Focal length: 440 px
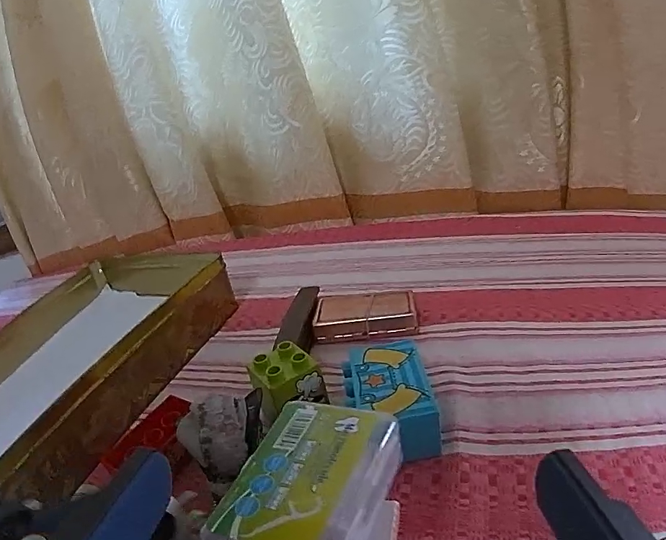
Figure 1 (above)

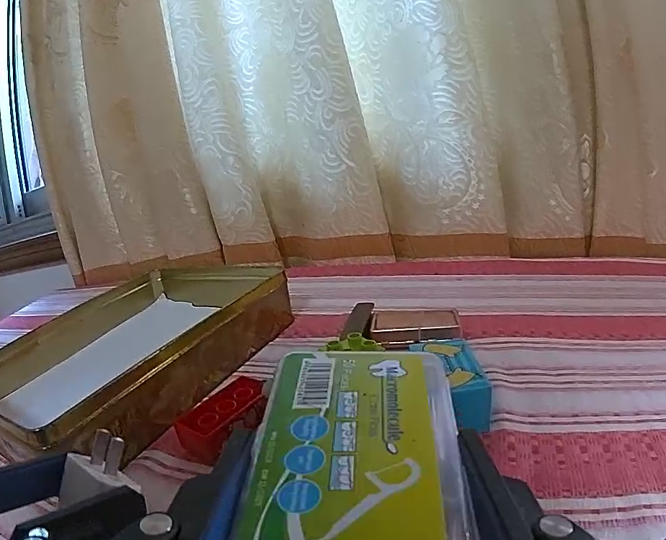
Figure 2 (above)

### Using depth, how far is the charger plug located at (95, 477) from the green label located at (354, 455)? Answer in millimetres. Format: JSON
{"answer_mm": 111}

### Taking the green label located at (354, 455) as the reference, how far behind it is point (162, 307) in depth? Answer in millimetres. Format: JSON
{"answer_mm": 401}

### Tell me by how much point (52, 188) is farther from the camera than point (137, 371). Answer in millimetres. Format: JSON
{"answer_mm": 421}

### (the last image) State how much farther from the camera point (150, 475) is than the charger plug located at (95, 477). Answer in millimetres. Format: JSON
{"answer_mm": 86}

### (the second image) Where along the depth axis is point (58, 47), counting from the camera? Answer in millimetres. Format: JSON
{"answer_mm": 559}

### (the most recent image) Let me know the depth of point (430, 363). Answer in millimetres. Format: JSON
{"answer_mm": 124}

